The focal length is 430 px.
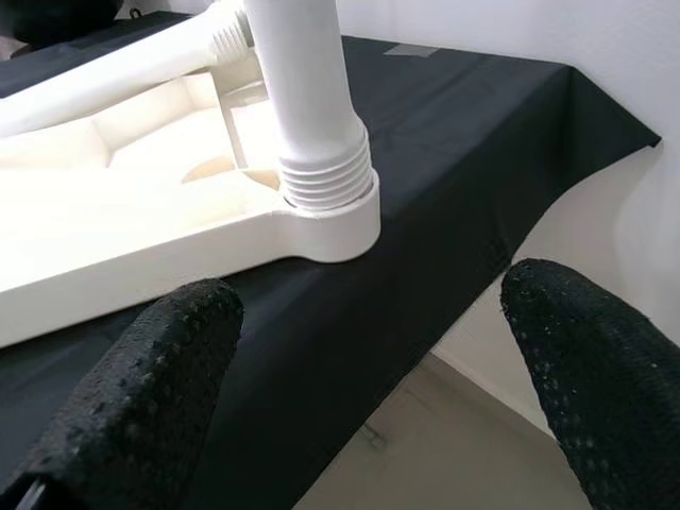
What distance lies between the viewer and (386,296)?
27.1cm

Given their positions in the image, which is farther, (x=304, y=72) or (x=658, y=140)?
(x=658, y=140)

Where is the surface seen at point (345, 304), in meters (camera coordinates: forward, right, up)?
(0.249, 0.001, -0.028)

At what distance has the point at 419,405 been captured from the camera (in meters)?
0.86

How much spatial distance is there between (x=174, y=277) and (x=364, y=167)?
0.403ft

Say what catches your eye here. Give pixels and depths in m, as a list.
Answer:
- threaded socket [336, 236]: 0.236 m

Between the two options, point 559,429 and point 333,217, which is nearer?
point 559,429

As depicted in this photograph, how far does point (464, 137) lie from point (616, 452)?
30.5 cm

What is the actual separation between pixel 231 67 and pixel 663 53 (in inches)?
15.27

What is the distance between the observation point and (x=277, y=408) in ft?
0.75

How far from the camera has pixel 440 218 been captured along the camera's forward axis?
0.30m

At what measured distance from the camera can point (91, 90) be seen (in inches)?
15.47

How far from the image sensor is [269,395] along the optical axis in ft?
0.73

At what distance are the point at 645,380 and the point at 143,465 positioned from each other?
72 millimetres

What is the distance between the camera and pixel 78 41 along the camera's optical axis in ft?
2.77

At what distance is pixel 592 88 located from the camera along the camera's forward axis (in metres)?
0.39

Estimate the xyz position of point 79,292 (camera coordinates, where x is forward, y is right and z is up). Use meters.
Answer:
(0.231, -0.142, -0.020)
